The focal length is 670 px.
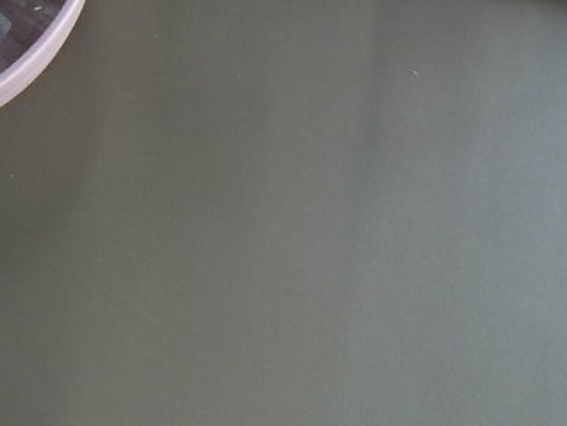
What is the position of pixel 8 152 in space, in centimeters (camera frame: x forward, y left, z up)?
(32.6, 13.6, 3.0)

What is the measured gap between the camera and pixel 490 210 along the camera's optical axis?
0.370 meters

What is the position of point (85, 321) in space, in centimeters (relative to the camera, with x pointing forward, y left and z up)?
(32.3, 9.8, -5.3)

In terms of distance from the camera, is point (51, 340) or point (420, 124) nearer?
point (51, 340)

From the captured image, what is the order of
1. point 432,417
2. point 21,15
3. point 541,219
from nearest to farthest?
point 21,15 → point 432,417 → point 541,219

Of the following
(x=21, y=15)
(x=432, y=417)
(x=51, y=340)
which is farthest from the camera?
(x=432, y=417)

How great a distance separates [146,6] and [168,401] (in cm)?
20.1

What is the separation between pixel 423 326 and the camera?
0.355m

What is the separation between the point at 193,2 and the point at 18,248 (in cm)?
15.4

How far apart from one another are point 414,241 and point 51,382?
0.198m

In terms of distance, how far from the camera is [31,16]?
27.7 centimetres

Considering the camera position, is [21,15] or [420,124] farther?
[420,124]

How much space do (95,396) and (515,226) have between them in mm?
236

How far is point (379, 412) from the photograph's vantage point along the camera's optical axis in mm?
345

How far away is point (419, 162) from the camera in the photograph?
0.366 metres

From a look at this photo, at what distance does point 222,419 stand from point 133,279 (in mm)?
83

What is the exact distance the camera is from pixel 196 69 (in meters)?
0.349

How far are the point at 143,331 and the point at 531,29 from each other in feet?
0.866

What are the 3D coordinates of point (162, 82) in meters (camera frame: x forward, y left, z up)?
(0.345, 0.062, 0.066)

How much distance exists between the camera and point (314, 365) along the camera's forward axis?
0.342 metres

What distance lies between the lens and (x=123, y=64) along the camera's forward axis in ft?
1.124

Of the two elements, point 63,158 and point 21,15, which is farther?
point 63,158

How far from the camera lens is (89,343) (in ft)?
1.056
